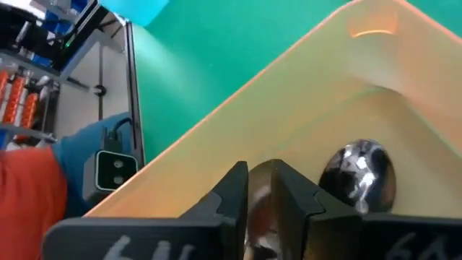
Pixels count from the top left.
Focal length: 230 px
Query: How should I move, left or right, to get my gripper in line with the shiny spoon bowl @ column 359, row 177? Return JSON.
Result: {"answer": "right"}
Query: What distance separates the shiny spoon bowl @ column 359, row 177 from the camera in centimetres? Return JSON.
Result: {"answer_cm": 11.8}
